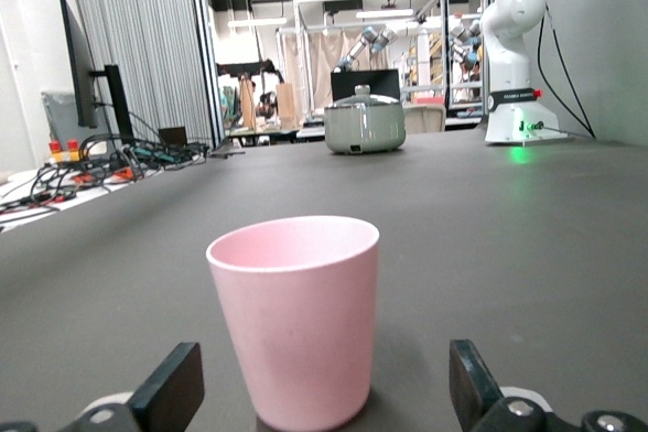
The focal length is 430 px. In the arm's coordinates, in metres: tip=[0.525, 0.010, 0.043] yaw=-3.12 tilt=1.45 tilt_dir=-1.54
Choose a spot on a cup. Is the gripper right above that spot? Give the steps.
Cup: at (295, 320)
Going straight down, the gripper lands at: (329, 370)
Offset right in the image ≈ -0.011 m
Offset up in the image ≈ 0.004 m
Image right, in the arm's axes = (cos(yaw), sin(yaw)) = (cos(-3.12), sin(-3.12)) = (-1.000, -0.022)
Image up, in the arm's axes = (-sin(yaw), cos(yaw)) = (0.022, -1.000)
Move = offset right · image right + offset up · image up = -0.011 · (-1.000, -0.022) + 0.004 · (0.022, -1.000) = (0.011, -0.004) m
New position = tip + move = (0.525, 0.010) + (0.011, -0.004) = (0.536, 0.006) m
Distance to move = √(0.011² + (-0.004)²) = 0.012 m
Lined up (within 0.02 m)? 0.012 < 0.02, so yes
